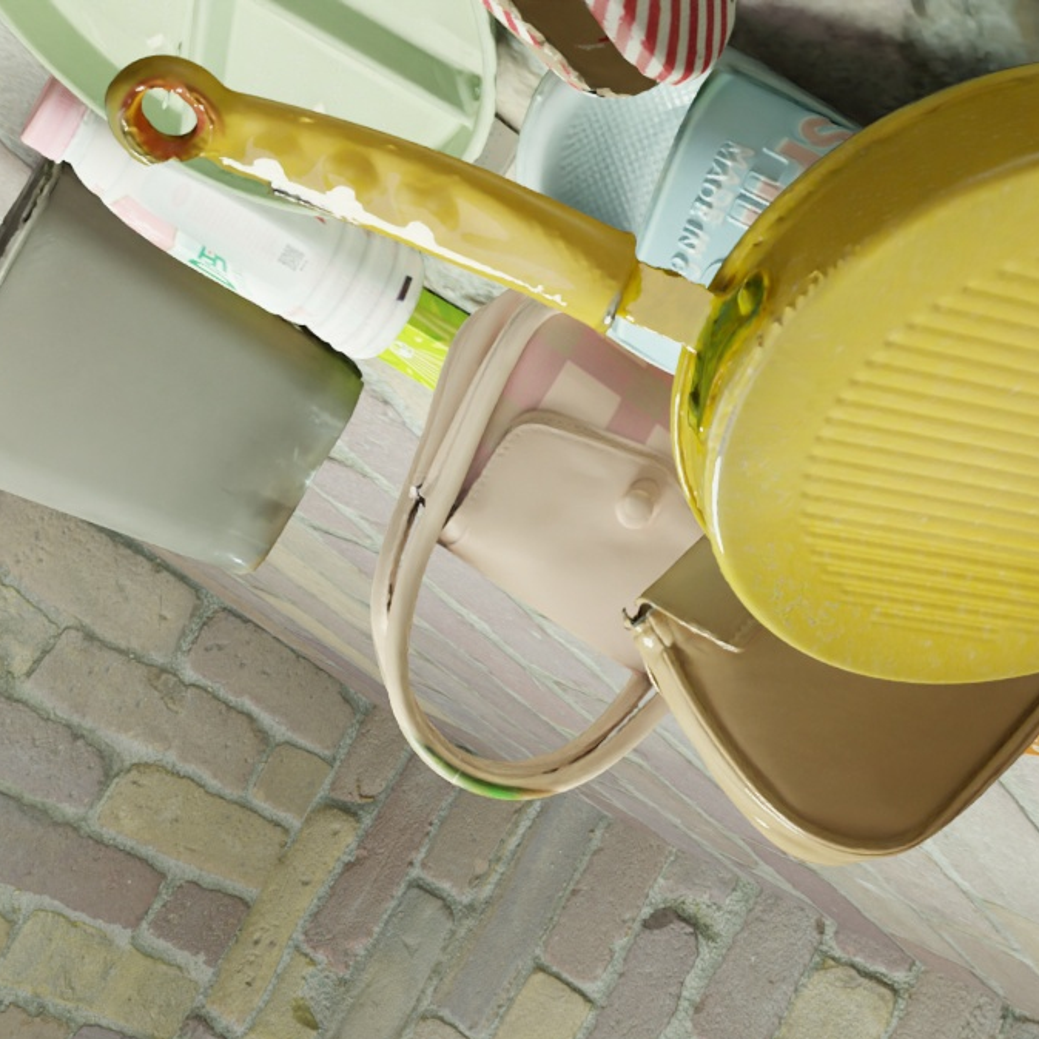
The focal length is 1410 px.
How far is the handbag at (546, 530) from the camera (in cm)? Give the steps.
Endpoints: (572, 318), (485, 797)
Real size ≈ 23.4 cm
Size in pixels = √((572 − 485)² + (797 − 318)²) = 487 px
Distance from the camera = focal length × real size / size in pixels = 1410 × 23.4 / 487 = 67.7 cm
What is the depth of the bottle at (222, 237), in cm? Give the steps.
Endpoints: (22, 133), (413, 316)
Real size ≈ 21.3 cm
Size in pixels = √((413 − 22)² + (316 − 133)²) = 432 px
Distance from the camera = focal length × real size / size in pixels = 1410 × 21.3 / 432 = 69.5 cm
